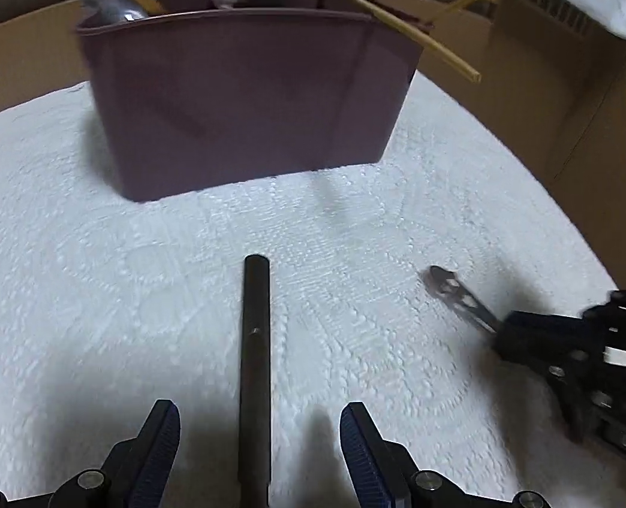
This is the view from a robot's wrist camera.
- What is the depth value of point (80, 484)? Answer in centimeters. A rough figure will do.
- 6 cm
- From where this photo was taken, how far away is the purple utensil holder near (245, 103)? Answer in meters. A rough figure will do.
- 0.17 m
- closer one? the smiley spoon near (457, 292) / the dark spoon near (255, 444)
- the dark spoon
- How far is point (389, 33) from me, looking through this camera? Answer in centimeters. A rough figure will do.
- 17 cm
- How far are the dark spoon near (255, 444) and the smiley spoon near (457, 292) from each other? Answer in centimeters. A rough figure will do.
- 13 cm
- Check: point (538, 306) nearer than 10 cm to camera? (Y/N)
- N
